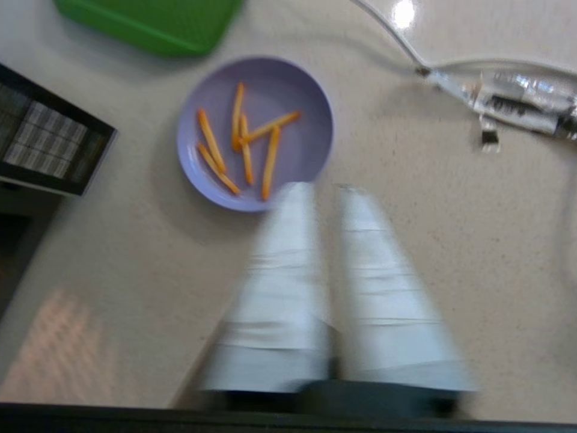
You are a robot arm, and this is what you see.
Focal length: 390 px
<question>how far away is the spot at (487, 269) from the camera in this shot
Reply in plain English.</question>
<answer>From where the picture was taken, the spot at (487, 269) is about 17.5 inches away.</answer>
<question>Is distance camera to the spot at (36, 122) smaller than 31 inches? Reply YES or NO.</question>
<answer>YES.</answer>
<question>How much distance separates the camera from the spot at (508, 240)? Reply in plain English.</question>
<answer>The spot at (508, 240) is at a depth of 17.5 inches.</answer>
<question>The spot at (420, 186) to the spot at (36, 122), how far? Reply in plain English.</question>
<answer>The straight-line distance between the spot at (420, 186) and the spot at (36, 122) is 16.9 inches.</answer>
